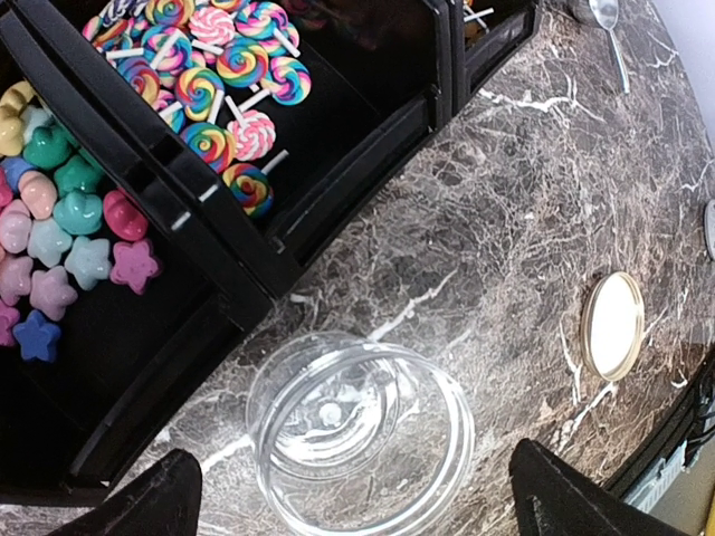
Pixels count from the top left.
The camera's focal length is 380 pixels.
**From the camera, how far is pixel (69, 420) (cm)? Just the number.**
13.7

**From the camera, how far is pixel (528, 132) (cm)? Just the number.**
23.2

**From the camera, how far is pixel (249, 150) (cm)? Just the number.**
16.6

